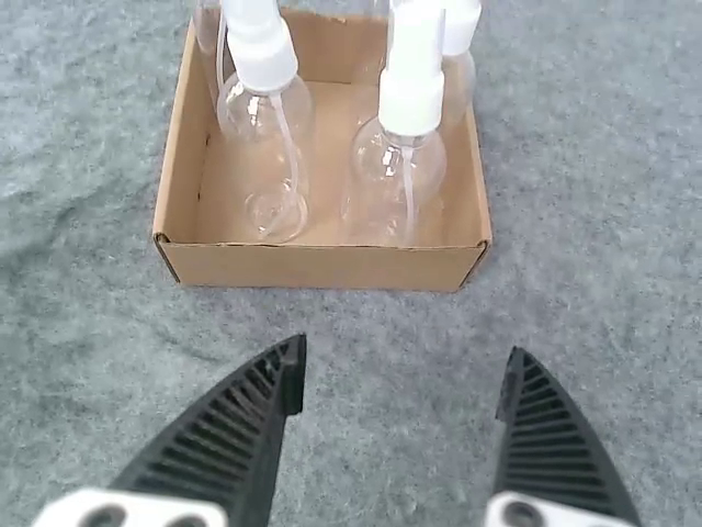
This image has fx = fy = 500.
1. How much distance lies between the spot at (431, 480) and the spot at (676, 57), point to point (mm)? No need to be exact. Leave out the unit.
368
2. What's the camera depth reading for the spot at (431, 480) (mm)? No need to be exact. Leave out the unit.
228
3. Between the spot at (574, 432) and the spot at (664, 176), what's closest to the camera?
spot at (574, 432)
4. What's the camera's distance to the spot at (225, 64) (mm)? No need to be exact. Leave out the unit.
269
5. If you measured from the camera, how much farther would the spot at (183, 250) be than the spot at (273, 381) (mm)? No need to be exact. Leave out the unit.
118
